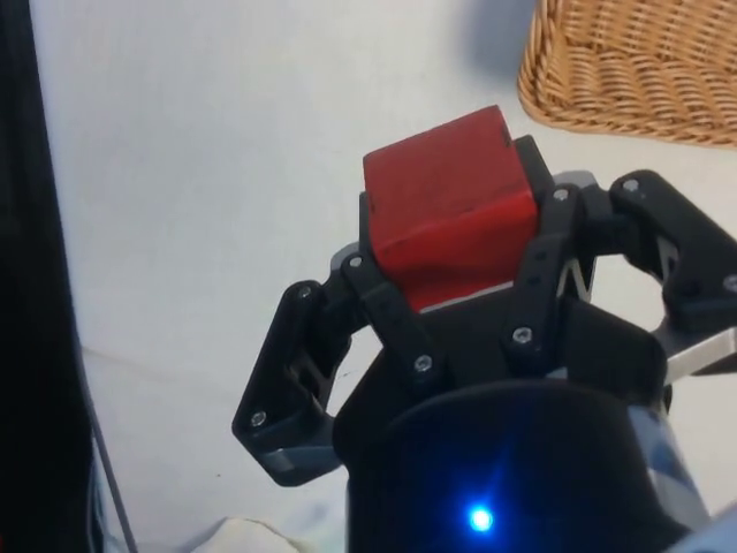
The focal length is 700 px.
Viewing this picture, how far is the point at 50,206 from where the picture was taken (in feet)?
1.67

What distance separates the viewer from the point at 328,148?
48.7 cm

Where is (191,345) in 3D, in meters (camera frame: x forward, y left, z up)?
(0.617, 0.157, -0.049)

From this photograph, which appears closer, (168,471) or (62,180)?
(62,180)

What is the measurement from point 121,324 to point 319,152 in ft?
0.79

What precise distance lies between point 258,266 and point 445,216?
0.40m

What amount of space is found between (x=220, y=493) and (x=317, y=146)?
46.1 cm

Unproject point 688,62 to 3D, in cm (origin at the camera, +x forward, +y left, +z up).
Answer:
(44.3, -19.9, 14.2)

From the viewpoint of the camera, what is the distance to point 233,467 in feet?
2.46

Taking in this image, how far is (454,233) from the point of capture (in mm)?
177

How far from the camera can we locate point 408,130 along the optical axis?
48.2cm

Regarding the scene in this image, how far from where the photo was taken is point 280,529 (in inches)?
32.93

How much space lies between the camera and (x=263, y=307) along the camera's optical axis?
59.0 centimetres

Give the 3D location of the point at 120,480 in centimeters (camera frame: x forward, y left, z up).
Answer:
(75.7, 26.8, -20.6)

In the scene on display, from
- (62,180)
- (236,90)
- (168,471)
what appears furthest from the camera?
(168,471)

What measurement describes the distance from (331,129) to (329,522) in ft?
1.73

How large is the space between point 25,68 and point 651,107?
38.2 cm

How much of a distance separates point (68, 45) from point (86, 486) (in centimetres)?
53.9

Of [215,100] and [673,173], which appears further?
[673,173]

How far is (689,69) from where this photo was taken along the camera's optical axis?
1.441ft

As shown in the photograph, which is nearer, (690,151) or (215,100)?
(215,100)

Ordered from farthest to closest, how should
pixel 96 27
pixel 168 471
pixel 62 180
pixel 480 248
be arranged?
pixel 168 471 → pixel 62 180 → pixel 96 27 → pixel 480 248

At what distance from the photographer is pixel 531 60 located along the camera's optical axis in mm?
377
